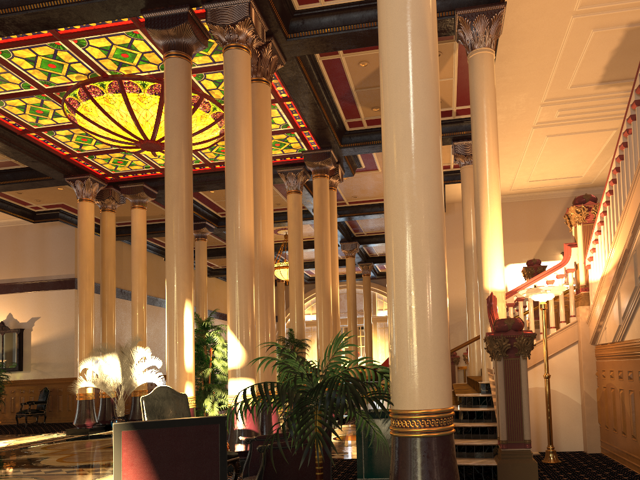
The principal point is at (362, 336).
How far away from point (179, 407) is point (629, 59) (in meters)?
9.30

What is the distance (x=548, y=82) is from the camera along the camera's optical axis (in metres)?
10.1

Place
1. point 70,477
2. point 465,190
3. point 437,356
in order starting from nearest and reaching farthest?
point 437,356
point 70,477
point 465,190

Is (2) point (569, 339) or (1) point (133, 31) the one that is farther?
(1) point (133, 31)

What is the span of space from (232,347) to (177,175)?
7.76ft

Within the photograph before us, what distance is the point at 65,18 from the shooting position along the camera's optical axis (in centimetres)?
707

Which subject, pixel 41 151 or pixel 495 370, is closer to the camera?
pixel 495 370

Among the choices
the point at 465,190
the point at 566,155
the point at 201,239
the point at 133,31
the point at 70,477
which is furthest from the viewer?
the point at 201,239

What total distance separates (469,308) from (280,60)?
5963 millimetres

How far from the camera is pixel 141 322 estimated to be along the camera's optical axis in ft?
42.9

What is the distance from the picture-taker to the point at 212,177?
43.8 ft

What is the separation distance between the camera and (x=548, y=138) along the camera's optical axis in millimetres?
12560

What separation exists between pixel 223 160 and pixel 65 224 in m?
7.09

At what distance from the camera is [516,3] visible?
25.6 feet

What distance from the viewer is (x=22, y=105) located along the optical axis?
9.79 m

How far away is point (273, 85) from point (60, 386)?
11.7m

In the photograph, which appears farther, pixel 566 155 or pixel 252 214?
pixel 566 155

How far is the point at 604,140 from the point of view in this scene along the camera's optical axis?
1285cm

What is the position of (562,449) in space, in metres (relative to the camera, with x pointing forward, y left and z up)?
(6.99, -2.59, -1.44)

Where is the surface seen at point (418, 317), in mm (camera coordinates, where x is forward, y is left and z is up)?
(2963, -302, 107)

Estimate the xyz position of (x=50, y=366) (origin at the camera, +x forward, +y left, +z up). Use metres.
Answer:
(16.40, 9.42, -0.90)

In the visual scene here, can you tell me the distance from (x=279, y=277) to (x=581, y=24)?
41.4 feet

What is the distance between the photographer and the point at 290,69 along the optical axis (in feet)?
27.9
